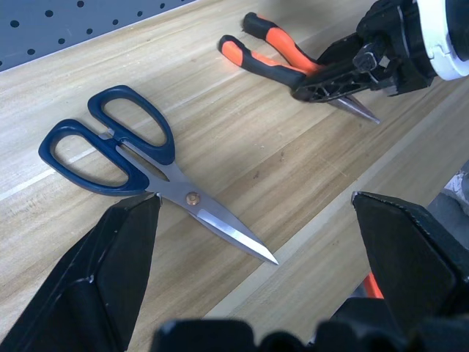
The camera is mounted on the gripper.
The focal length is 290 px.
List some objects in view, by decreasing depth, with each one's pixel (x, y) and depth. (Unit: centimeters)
1. orange plastic object: [277, 37]; 27.1 cm
2. orange plastic object: [229, 49]; 25.8 cm
3. blue perforated panel: [30, 30]; 21.4 cm
4. blue-handled scissors: [179, 190]; 19.9 cm

